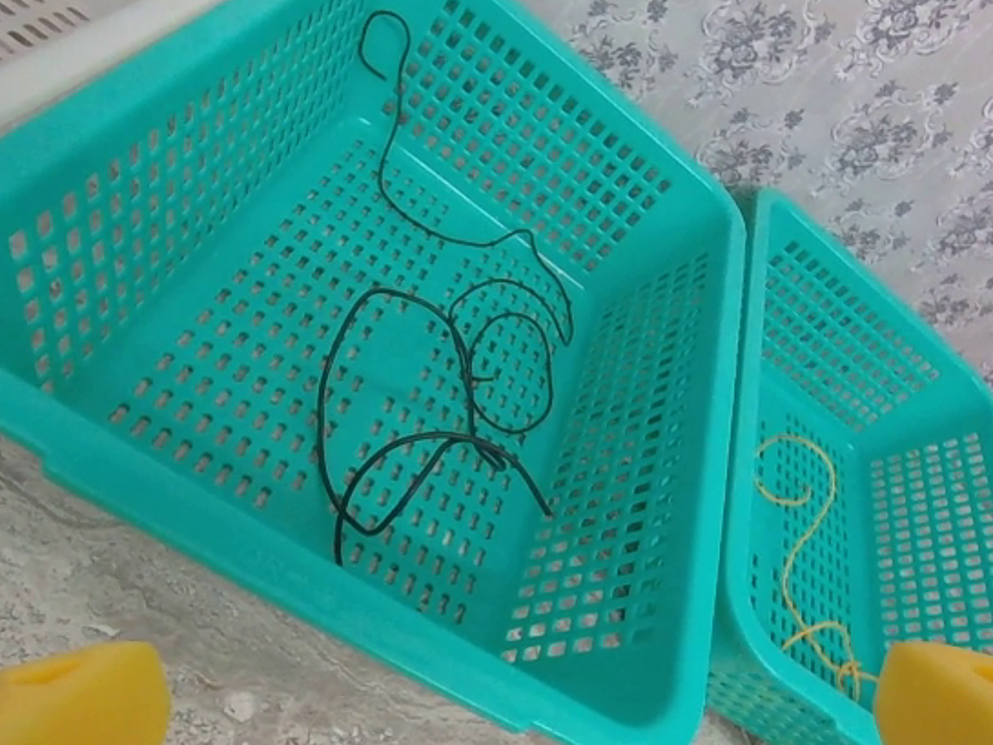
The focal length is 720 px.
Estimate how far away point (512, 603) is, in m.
0.32
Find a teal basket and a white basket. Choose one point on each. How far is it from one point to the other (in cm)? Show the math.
Teal basket: at (143, 272), depth ≈ 27.6 cm
White basket: at (0, 35), depth ≈ 31.9 cm
Difference in the image plane ≈ 14.5 cm
Depth difference = 31.9 - 27.6 = 4.3 cm
Total distance = √(difference in the image plane² + depth difference²) = √(14.5² + 4.3²) = 15.1 cm
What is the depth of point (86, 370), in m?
0.27
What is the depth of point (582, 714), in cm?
20.6
